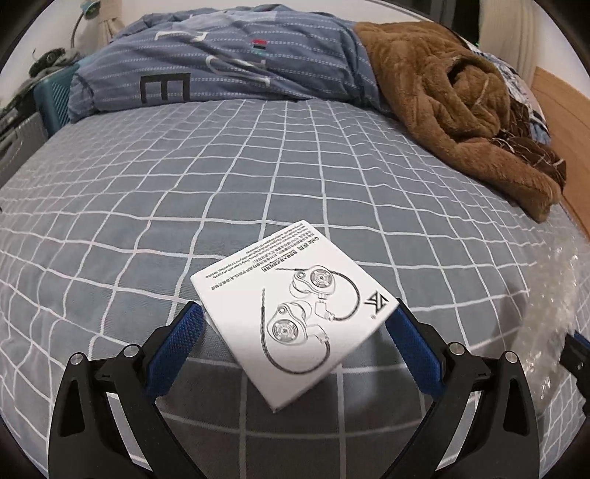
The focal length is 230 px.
**Question:** Tell me if pixel (x=327, y=248) is beyond 0.062 m from the camera.
A) No B) Yes
**Answer:** B

**Question:** Tell me if pixel (x=175, y=76) is beyond 0.2 m from the camera.
A) Yes B) No
**Answer:** A

**Question:** Tell me if pixel (x=336, y=212) is beyond 0.3 m from the camera.
A) Yes B) No
**Answer:** B

**Question:** Tell me if pixel (x=377, y=139) is beyond 0.24 m from the camera.
A) Yes B) No
**Answer:** A

**Question:** Tell me if pixel (x=397, y=283) is beyond 0.3 m from the camera.
A) No B) Yes
**Answer:** A

